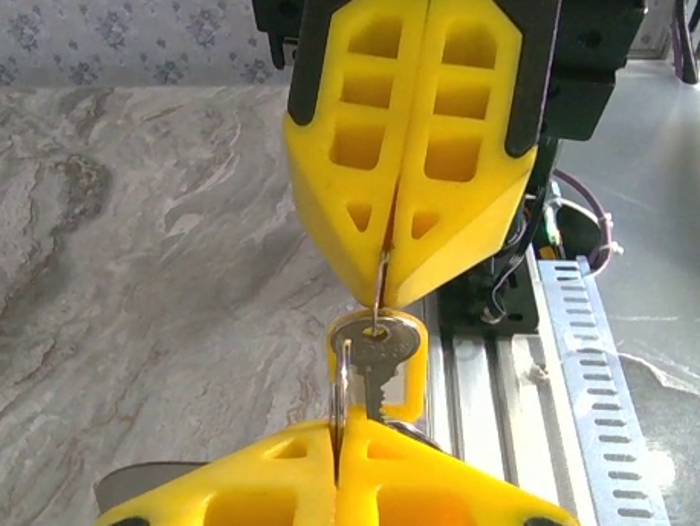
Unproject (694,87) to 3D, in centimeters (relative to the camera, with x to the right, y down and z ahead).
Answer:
(36.9, -18.8, 64.3)

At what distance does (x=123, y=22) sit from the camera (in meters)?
0.71

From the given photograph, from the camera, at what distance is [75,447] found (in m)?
0.38

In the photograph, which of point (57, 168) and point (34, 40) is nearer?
point (57, 168)

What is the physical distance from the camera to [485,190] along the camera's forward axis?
0.379 feet

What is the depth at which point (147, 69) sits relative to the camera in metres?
0.75

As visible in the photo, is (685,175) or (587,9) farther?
(685,175)

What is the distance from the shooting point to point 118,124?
0.62 m

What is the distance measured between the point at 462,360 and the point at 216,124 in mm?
362

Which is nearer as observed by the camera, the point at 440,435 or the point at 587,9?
the point at 587,9

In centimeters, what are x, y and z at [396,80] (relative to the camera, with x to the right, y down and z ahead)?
(0.9, -3.7, 12.0)

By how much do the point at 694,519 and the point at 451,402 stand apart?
0.478ft

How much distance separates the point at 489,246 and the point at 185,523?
0.281ft

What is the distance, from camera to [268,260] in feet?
1.59

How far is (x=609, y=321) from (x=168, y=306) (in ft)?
1.06

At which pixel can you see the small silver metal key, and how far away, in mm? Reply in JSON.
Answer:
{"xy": [375, 341], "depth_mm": 116}

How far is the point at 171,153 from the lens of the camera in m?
0.59

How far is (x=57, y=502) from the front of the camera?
0.35m
